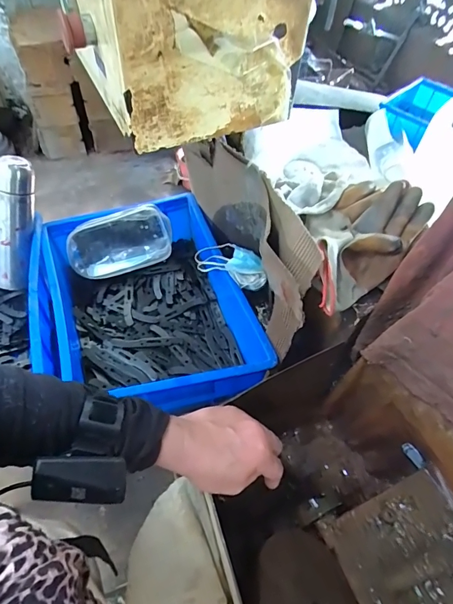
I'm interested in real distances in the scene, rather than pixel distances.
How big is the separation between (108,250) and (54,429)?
49.3 centimetres

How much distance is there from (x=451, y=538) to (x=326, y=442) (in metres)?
0.241

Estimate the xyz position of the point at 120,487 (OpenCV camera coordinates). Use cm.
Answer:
(-8.2, 14.3, 30.4)

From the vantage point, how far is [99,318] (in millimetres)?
718

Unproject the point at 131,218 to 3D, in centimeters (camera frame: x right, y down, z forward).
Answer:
(-18.2, -15.9, 75.0)

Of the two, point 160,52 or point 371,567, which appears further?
point 371,567

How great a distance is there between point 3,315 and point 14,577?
0.624 m

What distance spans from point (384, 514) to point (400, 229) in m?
0.342

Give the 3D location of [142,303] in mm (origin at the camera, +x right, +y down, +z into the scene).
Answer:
(-160, 3, 747)

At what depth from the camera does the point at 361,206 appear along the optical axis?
53.1cm

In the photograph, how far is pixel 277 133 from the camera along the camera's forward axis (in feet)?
2.128

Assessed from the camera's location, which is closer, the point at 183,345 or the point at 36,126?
the point at 183,345

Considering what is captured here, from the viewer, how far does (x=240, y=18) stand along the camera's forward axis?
1.204 ft

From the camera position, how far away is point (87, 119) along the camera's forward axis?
1.883 meters

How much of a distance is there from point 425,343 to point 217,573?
1.132ft

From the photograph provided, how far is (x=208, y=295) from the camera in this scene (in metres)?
0.770

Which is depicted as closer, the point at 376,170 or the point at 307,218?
the point at 307,218

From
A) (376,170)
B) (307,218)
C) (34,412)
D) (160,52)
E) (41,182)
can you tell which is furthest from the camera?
(41,182)

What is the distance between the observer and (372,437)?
531mm

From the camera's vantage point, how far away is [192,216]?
81.5cm

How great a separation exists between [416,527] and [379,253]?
310 millimetres

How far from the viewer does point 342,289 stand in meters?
0.487

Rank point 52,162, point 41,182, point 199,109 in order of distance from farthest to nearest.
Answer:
point 52,162 > point 41,182 > point 199,109
